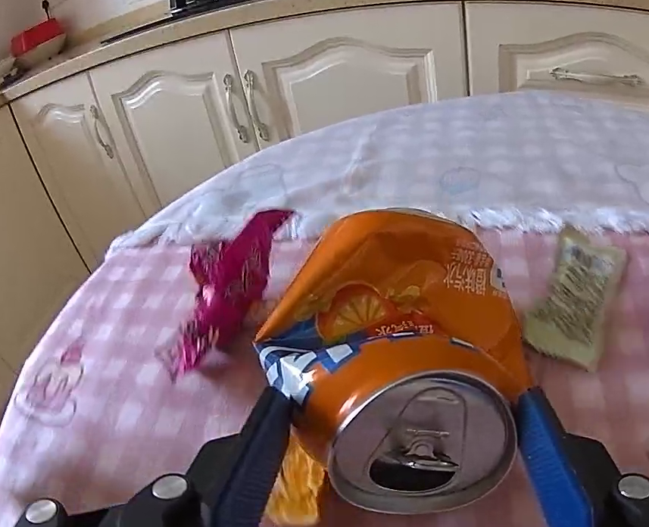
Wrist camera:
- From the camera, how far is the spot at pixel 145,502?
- It's roughly 0.075 m from the lens.
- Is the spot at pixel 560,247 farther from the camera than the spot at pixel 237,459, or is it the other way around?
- The spot at pixel 560,247 is further away.
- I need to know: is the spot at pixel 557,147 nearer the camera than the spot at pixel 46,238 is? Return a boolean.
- true
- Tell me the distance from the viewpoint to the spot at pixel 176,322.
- The depth is 0.237 m.
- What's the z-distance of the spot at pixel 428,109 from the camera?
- It's roughly 0.377 m from the lens.
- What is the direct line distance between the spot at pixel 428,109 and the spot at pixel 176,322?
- Around 0.270 m, point to point.
